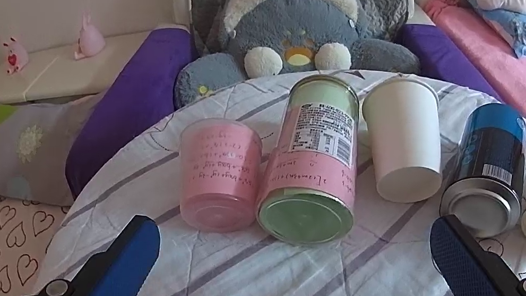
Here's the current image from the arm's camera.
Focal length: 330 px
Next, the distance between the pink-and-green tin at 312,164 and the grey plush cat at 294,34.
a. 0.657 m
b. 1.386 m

a. 0.657 m

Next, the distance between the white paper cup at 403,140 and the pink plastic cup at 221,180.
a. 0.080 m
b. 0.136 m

b. 0.136 m

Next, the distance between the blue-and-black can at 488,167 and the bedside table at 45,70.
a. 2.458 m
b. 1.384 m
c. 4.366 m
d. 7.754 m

b. 1.384 m

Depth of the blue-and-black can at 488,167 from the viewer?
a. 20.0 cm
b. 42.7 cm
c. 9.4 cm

a. 20.0 cm

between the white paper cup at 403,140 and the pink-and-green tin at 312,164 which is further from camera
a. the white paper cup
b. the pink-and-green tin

a. the white paper cup

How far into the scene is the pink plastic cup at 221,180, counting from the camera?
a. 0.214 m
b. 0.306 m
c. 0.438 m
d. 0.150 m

a. 0.214 m

